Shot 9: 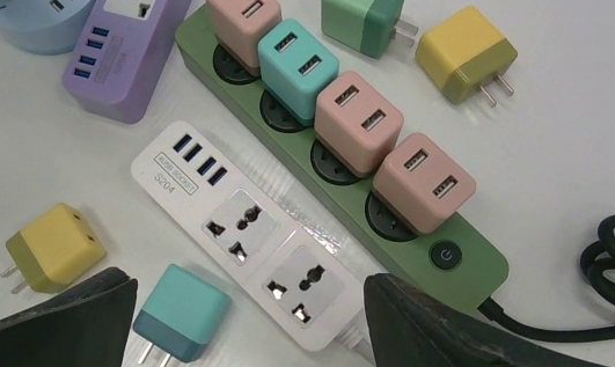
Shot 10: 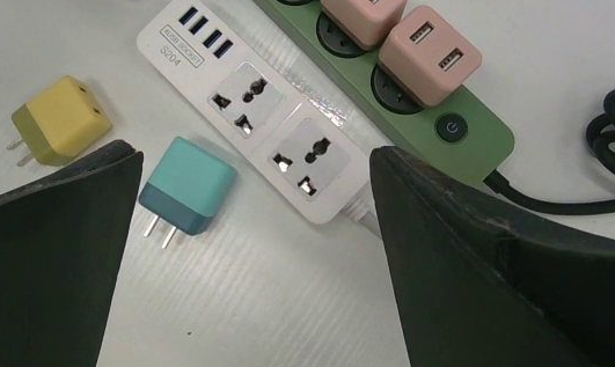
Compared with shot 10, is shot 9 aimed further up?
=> yes
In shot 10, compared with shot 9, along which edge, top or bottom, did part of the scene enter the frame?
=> bottom
